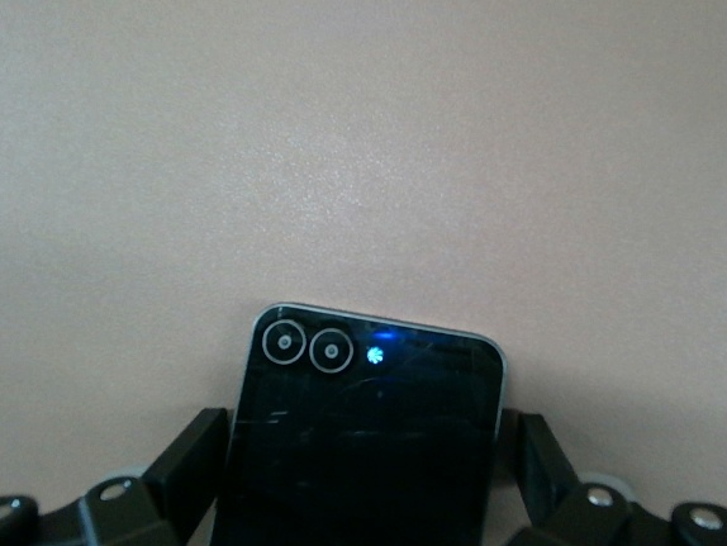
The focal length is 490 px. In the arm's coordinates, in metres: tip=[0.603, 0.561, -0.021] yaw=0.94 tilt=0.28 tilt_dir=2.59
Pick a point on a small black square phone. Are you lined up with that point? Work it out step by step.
Small black square phone: pixel (367, 417)
Where the gripper would land: (376, 423)
Error right in the image ≈ 0.000 m
Error up in the image ≈ 0.009 m
Image right, in the arm's axes = (cos(yaw), sin(yaw)) = (cos(0.94), sin(0.94)) = (0.590, 0.808)
Image up, in the arm's axes = (-sin(yaw), cos(yaw)) = (-0.808, 0.590)
Move = error right · image right + error up · image up = 0.000 · (0.590, 0.808) + 0.009 · (-0.808, 0.590) = (-0.007, 0.005) m
Target = tip + move = (0.603, 0.561) + (-0.007, 0.005) = (0.596, 0.566) m
Length of the move = √((-0.007)² + 0.005²) = 0.009 m
Lined up (within 0.02 m)? 0.009 < 0.02, so yes
